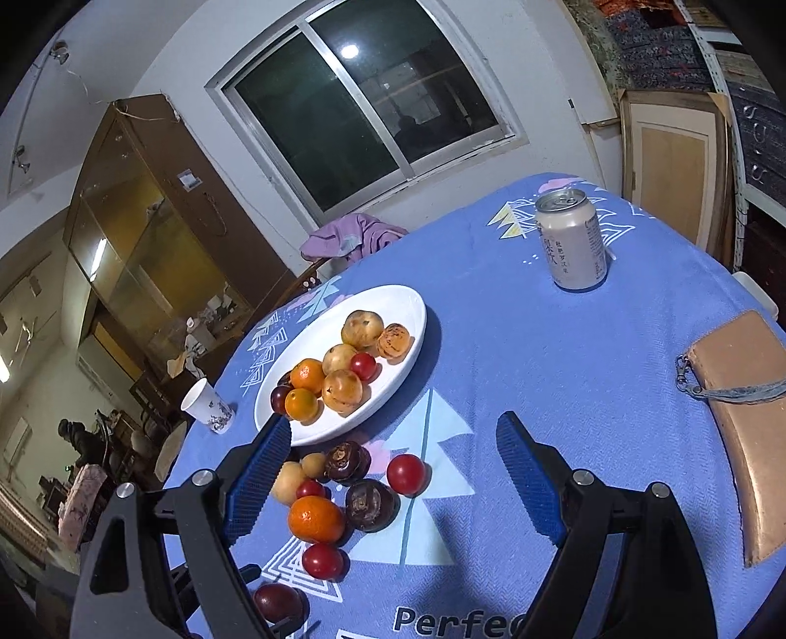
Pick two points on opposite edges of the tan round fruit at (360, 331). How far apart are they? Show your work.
Real size ≈ 4.3 cm
Edge pixels: (354, 346), (370, 311)
Apparent size = √((370 − 354)² + (346 − 311)²) = 38 px
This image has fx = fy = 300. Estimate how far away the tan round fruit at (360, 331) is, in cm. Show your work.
Distance = focal length × real size ÷ apparent size = 300 × 4.3 ÷ 38 = 33.9 cm
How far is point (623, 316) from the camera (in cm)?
21.0
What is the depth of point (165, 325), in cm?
159.6
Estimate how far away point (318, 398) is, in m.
0.35
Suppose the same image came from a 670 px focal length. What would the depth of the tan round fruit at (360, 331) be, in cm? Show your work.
Distance = focal length × real size ÷ apparent size = 670 × 4.3 ÷ 38 = 75.8 cm
